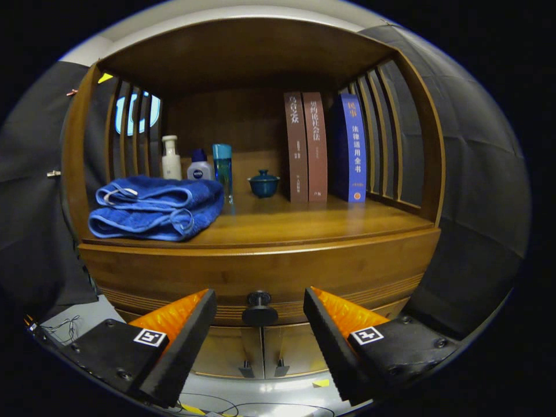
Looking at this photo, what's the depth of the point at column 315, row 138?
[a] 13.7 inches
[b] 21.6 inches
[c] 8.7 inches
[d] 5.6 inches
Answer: a
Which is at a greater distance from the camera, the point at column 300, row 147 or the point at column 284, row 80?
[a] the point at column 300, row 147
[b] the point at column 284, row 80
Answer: b
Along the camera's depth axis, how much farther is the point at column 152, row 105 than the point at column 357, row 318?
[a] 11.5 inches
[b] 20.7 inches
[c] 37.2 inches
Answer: a
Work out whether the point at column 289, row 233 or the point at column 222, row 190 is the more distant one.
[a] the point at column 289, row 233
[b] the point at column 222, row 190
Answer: b
